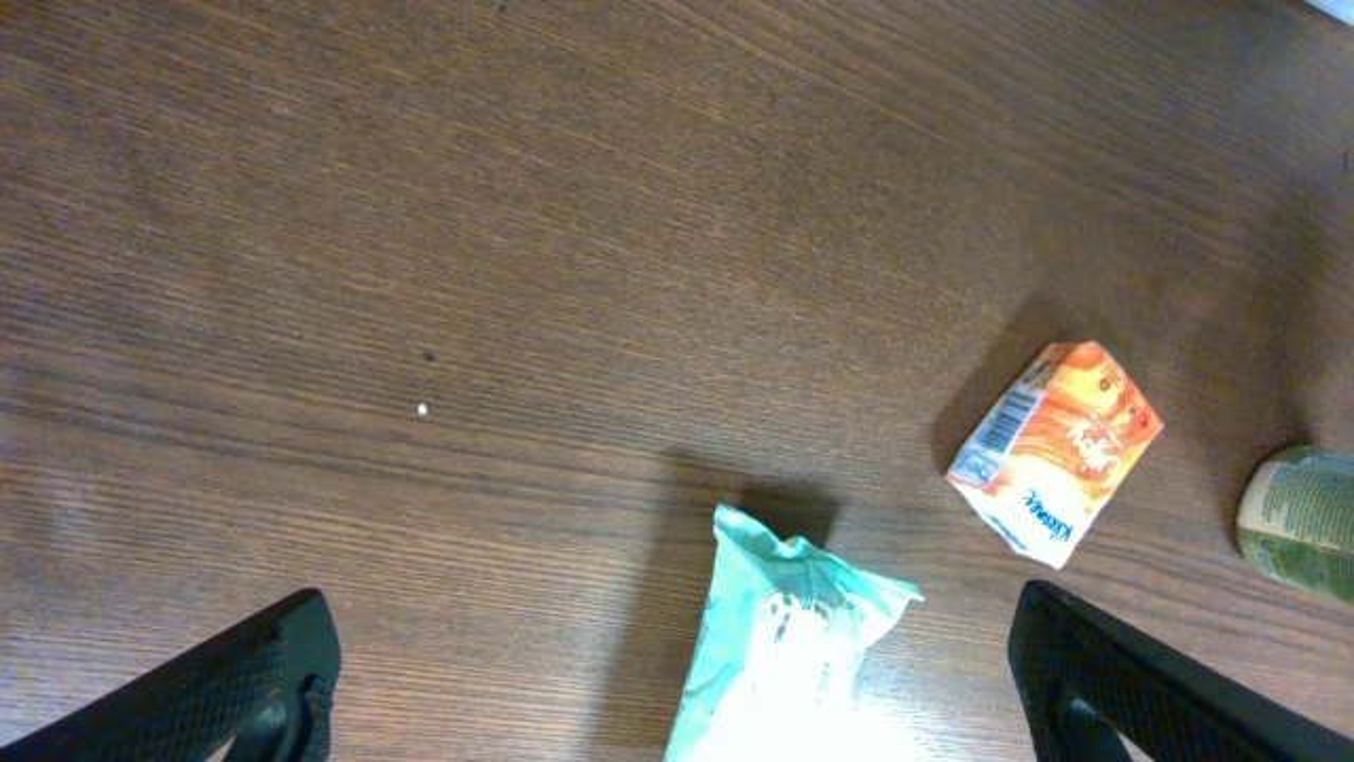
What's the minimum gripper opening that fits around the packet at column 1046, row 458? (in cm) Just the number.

7.9

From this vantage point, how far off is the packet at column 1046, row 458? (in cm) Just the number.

25.6

